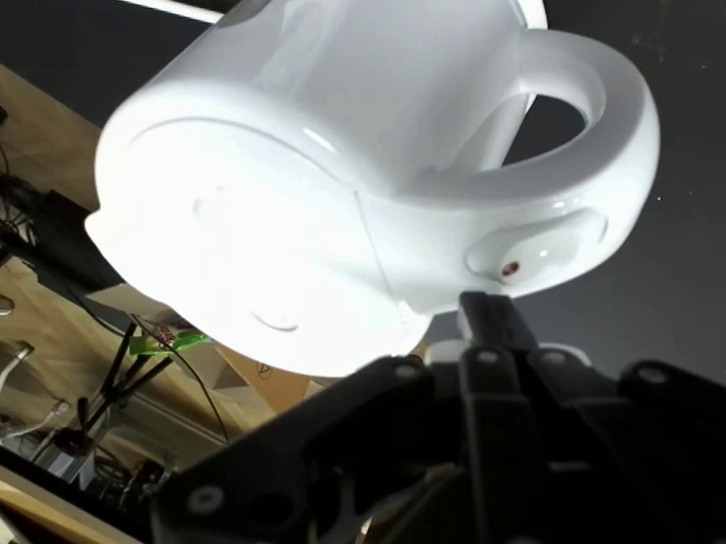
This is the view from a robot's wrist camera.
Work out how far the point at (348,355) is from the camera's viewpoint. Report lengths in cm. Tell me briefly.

I'd say 20.4 centimeters.

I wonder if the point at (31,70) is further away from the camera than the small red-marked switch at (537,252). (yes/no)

Yes

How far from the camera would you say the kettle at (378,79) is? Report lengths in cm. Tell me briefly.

About 18.4 centimeters from the camera.

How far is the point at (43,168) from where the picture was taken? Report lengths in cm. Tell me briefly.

The depth is 182.9 centimeters.

